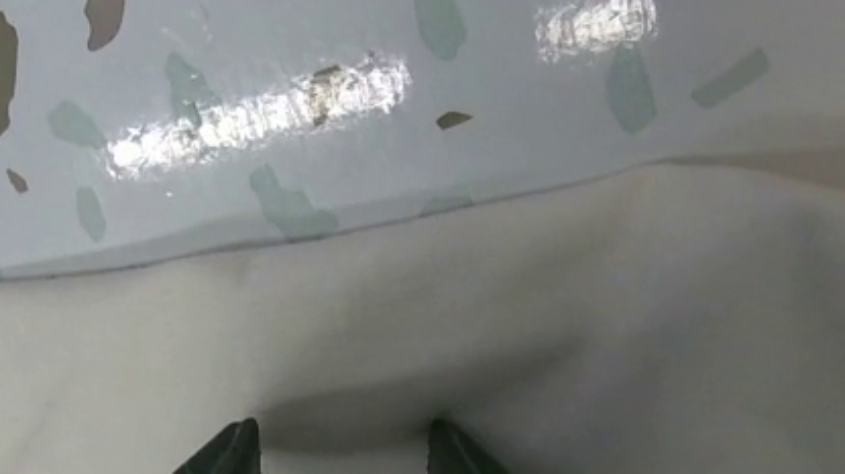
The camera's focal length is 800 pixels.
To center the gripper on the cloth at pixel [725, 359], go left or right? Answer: right
